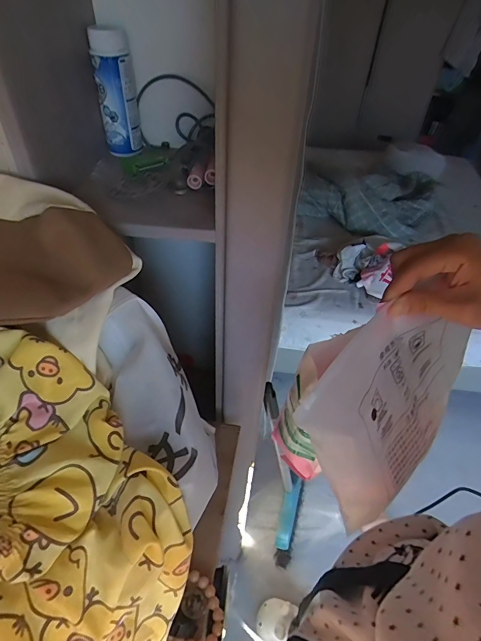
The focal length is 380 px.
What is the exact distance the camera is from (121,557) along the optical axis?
11.13 inches

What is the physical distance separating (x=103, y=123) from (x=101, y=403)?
392 millimetres

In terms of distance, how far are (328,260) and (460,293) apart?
1335mm

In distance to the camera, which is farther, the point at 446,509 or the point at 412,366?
the point at 446,509

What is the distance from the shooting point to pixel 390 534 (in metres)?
0.464

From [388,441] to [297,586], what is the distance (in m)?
1.059

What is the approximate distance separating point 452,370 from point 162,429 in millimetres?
297

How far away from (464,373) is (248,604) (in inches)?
39.85

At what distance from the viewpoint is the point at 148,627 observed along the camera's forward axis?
0.357 metres

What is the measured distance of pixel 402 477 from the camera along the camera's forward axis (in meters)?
0.354

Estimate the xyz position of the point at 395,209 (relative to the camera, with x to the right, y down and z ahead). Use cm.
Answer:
(72.0, -51.7, 176.7)

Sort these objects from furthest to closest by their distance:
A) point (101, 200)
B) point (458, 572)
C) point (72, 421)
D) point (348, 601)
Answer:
1. point (101, 200)
2. point (348, 601)
3. point (72, 421)
4. point (458, 572)

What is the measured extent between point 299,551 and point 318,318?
0.759 metres

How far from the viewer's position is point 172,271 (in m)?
0.723

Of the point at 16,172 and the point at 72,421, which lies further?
the point at 16,172

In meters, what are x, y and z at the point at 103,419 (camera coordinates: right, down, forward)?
(-0.121, 0.087, 0.337)

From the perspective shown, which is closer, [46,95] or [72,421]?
[72,421]

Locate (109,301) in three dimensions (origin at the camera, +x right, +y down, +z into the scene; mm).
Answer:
(-126, -18, 366)

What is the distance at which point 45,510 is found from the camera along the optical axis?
290mm

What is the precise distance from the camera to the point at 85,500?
304 millimetres

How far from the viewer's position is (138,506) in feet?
0.988

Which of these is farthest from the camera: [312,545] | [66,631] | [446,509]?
[312,545]

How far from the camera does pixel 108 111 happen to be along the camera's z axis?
50.7cm
